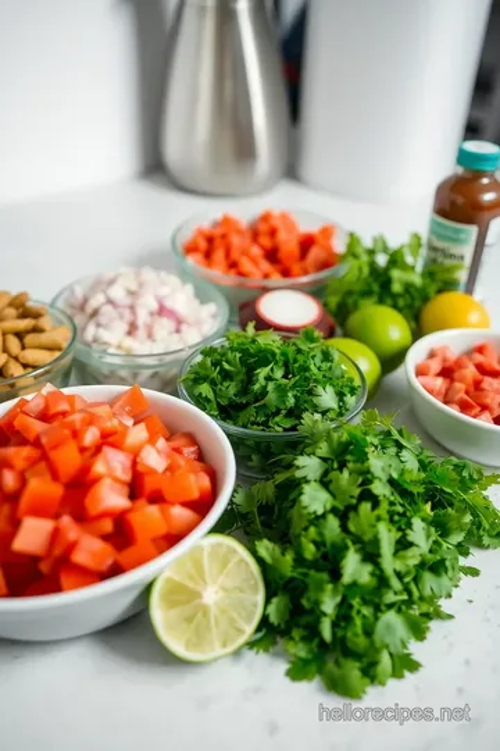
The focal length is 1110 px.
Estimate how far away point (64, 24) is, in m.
0.878
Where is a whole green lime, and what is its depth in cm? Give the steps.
Position in the image: (381, 333)
Opposite edges: (356, 310), (403, 355)
Apparent size = √((403 − 356)² + (355 − 310)²) = 65 px
Actual size ≈ 4.2 cm
Depth = focal length × actual size ÷ apparent size = 1110 × 4.2 ÷ 65 = 71.7 cm
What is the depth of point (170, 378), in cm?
69.9
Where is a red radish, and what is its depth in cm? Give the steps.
Position in the image: (286, 312)
Opposite edges: (240, 308), (332, 319)
Apparent size = √((332 − 240)² + (319 − 308)²) = 93 px
Actual size ≈ 6.0 cm
Depth = focal length × actual size ÷ apparent size = 1110 × 6.0 ÷ 93 = 71.6 cm
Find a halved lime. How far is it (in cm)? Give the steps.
Position in the image: (209, 600)
Opposite edges: (175, 654), (242, 545)
Apparent size = √((242 − 175)² + (654 − 545)²) = 128 px
Actual size ≈ 6.2 cm
Depth = focal length × actual size ÷ apparent size = 1110 × 6.2 ÷ 128 = 53.8 cm
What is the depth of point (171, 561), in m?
0.540
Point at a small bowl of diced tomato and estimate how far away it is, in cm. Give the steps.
Position in the image: (260, 252)
Opposite edges: (172, 251), (342, 252)
Apparent size = √((342 − 172)² + (252 − 251)²) = 170 px
Actual size ≈ 12.3 cm
Depth = focal length × actual size ÷ apparent size = 1110 × 12.3 ÷ 170 = 80.3 cm
